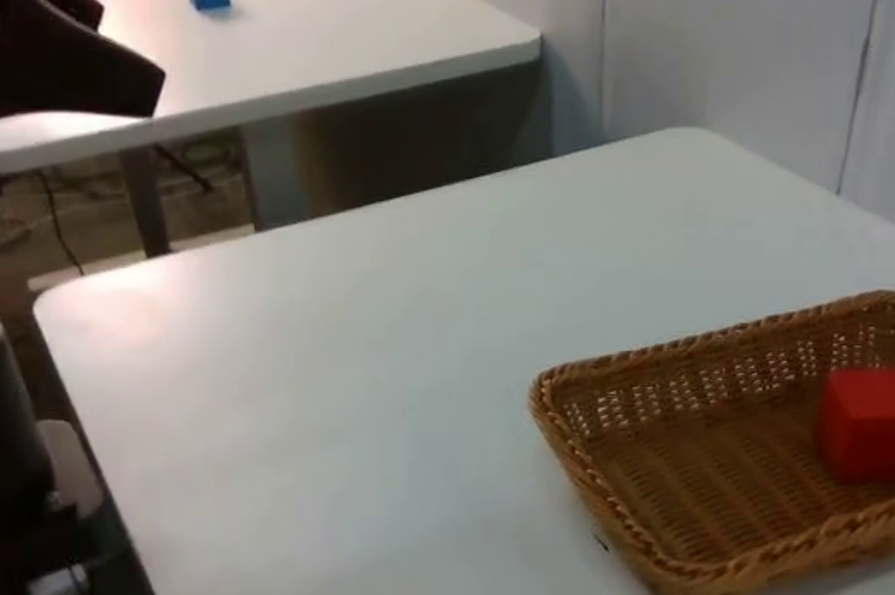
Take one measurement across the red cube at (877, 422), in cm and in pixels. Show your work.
Real size: about 6.7 cm
Edges: (877, 368), (877, 480)
Size in the image = 480 - 368 = 112 px
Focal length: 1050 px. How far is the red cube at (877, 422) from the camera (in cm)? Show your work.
Depth = focal length * real size / size in the image = 1050 * 6.7 / 112 = 62.8 cm
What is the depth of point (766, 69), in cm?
99.7
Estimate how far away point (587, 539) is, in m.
0.616
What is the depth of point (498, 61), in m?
1.307
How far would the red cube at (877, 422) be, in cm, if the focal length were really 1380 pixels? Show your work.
Depth = focal length * real size / size in the image = 1380 * 6.7 / 112 = 82.6 cm
